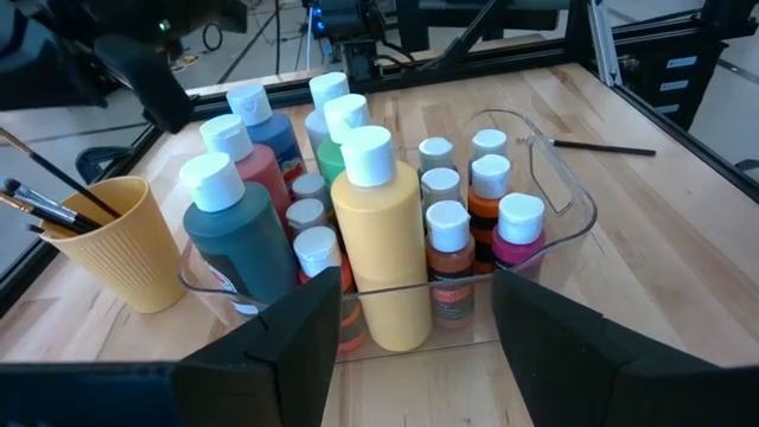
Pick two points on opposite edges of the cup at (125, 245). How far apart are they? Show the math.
Actual size ≈ 7.5 cm
Edges: (100, 278), (157, 204)
Apparent size = √((157 − 100)² + (278 − 204)²) = 93 px
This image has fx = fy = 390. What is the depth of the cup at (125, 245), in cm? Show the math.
Distance = focal length × actual size / apparent size = 390 × 7.5 / 93 = 31.5 cm
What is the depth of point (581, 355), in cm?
6.6
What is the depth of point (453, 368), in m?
0.27
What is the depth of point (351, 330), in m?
0.26
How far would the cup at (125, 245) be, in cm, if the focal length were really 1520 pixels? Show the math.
Distance = focal length × actual size / apparent size = 1520 × 7.5 / 93 = 122.6 cm
